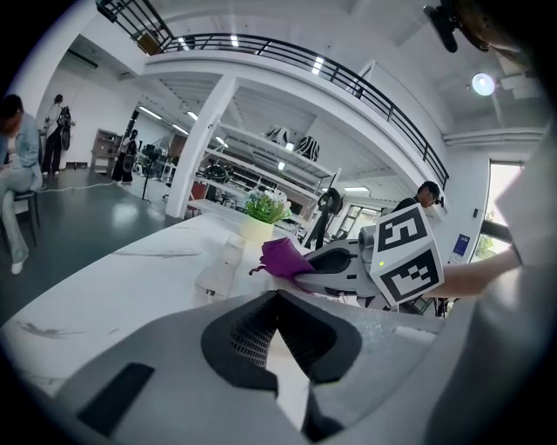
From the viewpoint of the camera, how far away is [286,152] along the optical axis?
1.688 meters

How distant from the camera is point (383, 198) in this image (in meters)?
3.607

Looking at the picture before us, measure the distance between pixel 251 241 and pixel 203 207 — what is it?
1.770 m

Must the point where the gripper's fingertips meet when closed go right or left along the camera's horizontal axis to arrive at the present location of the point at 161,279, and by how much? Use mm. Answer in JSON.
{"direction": "left", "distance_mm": 189}

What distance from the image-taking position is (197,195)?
7.278ft

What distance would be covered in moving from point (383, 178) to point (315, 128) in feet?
6.246

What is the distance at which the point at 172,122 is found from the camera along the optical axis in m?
3.682

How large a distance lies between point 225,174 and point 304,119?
74.98 inches

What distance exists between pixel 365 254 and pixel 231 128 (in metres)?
2.116

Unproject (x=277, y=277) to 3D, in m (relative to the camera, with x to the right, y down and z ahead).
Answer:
(0.002, 0.093, 0.216)

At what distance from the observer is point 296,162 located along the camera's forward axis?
1989 mm

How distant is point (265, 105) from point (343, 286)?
3.292 meters

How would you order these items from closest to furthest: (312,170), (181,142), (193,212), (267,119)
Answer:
(312,170), (193,212), (267,119), (181,142)

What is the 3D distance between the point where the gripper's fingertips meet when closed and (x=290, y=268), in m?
0.099

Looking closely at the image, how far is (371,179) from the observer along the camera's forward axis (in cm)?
279.7

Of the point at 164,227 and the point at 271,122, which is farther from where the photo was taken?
the point at 271,122

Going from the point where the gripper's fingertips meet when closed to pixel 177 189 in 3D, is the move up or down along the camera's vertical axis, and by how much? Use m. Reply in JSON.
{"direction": "up", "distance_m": 0.557}

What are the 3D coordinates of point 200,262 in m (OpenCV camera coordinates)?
(-0.157, 0.080, 0.246)

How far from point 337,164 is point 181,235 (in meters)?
4.041

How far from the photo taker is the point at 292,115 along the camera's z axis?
220.4 centimetres

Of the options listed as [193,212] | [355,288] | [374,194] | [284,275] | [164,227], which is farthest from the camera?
[374,194]

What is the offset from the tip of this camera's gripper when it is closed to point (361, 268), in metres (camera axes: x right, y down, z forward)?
(0.101, 0.005, 0.035)

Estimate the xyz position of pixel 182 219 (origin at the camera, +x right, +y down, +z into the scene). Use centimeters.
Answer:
(-151.6, -6.8, 186.4)

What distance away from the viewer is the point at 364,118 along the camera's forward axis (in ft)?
4.659

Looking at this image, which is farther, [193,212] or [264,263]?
[193,212]

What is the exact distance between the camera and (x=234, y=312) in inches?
2.56

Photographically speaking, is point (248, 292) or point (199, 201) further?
point (199, 201)
